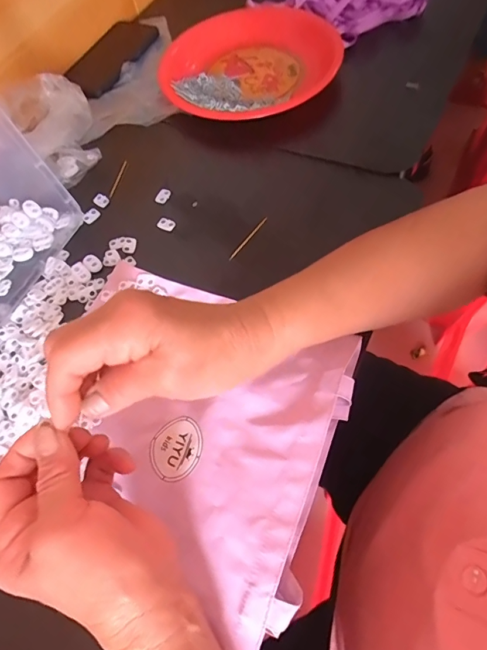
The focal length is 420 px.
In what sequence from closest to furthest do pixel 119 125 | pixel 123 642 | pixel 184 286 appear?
pixel 123 642
pixel 184 286
pixel 119 125

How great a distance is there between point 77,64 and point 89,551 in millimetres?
634

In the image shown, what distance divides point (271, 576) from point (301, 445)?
82mm

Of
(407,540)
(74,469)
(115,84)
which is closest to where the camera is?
(74,469)

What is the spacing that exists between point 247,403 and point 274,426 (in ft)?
0.089

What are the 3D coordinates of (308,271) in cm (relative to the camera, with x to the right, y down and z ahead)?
(4.5, -3.7, 28.8)

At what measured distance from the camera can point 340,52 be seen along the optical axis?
19.74 inches

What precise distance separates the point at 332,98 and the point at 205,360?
1.901 ft

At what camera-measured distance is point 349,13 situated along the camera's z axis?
0.547 m

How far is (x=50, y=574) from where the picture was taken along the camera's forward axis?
0.672 feet

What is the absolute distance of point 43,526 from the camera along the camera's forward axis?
209 mm

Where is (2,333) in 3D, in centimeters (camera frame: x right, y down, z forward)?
(-22.7, 0.8, 39.1)

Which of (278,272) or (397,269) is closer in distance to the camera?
(397,269)

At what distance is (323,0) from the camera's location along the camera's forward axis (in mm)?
554

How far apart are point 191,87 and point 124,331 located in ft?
1.444

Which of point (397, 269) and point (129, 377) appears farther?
point (397, 269)

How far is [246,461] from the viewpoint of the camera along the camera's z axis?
0.296m

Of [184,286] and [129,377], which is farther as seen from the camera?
[184,286]

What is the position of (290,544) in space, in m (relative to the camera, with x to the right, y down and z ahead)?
(0.030, 0.140, 0.265)

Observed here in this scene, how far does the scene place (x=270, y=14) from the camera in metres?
0.574

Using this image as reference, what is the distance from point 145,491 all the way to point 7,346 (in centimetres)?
19.2

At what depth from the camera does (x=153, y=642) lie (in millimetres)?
205

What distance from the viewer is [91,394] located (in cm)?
24.6
